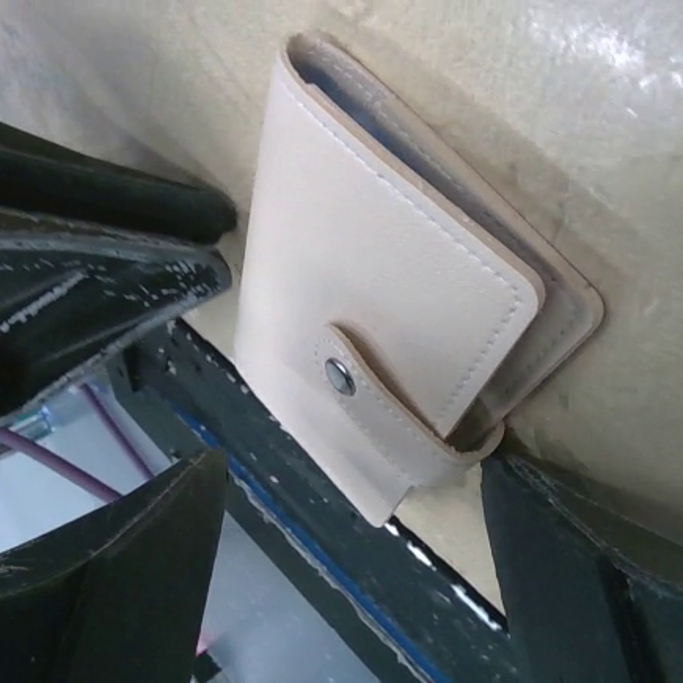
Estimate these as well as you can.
Quick check: width of the beige-tan bifold card holder at (405, 305) (cm)?
Answer: Approximately 8cm
